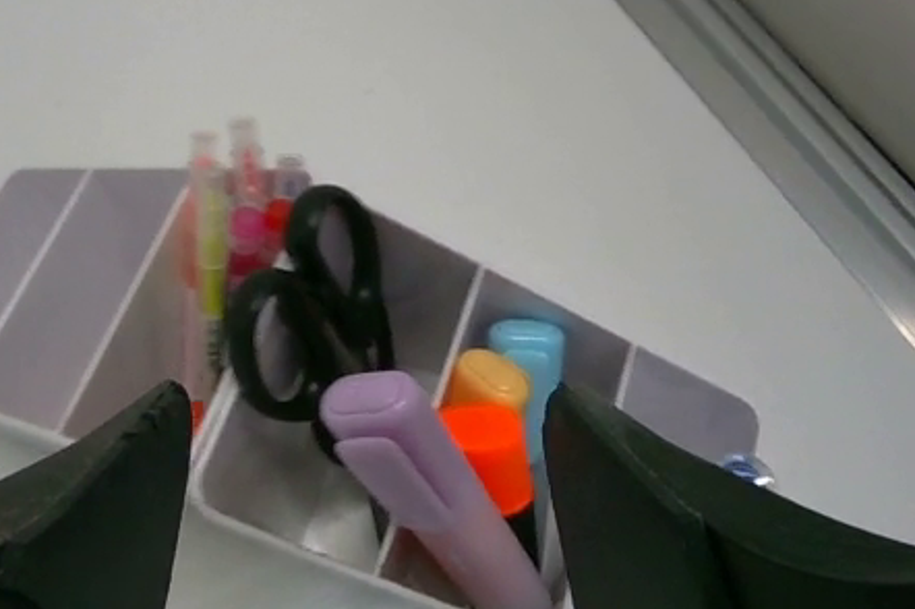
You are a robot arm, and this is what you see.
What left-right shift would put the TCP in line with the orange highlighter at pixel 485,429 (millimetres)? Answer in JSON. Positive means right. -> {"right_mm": 29}
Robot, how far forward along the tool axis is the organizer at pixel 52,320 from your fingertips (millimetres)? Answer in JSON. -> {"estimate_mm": 89}
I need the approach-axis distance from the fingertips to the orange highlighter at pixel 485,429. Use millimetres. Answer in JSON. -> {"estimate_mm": 27}
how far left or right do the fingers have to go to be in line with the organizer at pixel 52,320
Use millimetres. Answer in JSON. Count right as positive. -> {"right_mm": -106}
